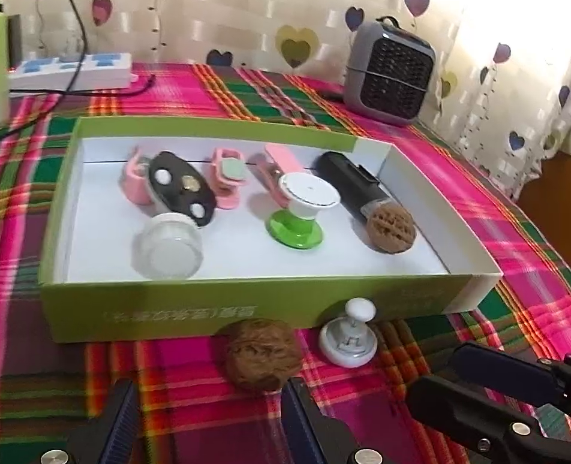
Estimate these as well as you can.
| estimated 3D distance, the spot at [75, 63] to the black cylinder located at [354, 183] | 32.3 cm |
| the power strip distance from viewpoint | 30.9 cm |
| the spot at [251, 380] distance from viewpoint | 12.4 cm |
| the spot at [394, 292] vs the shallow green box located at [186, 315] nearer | the shallow green box located at [186, 315] |
